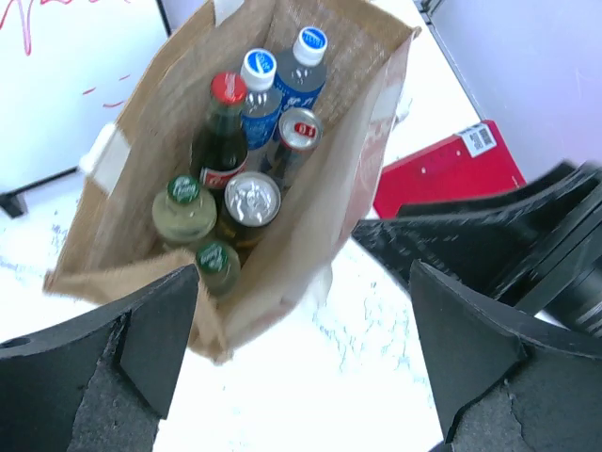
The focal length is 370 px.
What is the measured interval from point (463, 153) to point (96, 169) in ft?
1.928

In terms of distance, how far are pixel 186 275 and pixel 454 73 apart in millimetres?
737

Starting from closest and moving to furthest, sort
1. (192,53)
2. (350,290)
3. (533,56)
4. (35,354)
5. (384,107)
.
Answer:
1. (35,354)
2. (192,53)
3. (384,107)
4. (350,290)
5. (533,56)

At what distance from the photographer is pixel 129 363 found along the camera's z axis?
92mm

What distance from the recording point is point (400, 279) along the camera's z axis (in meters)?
0.205

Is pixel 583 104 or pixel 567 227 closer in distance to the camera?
pixel 567 227

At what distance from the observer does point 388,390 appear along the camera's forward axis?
49.5cm

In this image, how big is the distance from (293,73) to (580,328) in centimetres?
33.1

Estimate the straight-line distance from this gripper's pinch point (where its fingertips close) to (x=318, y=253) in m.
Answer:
0.123

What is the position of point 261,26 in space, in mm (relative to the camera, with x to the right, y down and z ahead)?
(-44, -198, 362)

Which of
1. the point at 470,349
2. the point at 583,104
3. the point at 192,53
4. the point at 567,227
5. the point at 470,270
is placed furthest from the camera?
the point at 583,104

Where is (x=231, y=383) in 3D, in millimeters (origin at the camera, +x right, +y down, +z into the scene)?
(-90, 188, 442)

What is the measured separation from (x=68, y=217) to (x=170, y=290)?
1.325 feet

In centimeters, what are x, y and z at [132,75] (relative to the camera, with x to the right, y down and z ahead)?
(-19.8, -17.3, 41.5)

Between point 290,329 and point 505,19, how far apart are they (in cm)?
65.4

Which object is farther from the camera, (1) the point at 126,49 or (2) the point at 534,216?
(1) the point at 126,49

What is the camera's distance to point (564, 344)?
0.225 ft

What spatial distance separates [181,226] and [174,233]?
0.013 meters

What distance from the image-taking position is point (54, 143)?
0.407m

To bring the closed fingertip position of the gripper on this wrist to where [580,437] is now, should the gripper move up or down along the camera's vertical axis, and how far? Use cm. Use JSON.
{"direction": "down", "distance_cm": 1.6}

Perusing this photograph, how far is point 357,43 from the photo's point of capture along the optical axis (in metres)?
0.366

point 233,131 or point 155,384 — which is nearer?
point 155,384

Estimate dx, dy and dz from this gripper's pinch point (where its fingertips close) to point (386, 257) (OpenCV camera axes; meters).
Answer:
(0.047, -0.002, 0.058)

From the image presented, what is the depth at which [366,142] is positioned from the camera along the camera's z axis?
0.315m

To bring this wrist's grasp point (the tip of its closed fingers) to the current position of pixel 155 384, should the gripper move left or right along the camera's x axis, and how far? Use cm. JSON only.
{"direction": "left", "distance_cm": 4.3}

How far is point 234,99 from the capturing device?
0.274 m

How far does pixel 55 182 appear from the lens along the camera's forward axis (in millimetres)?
446
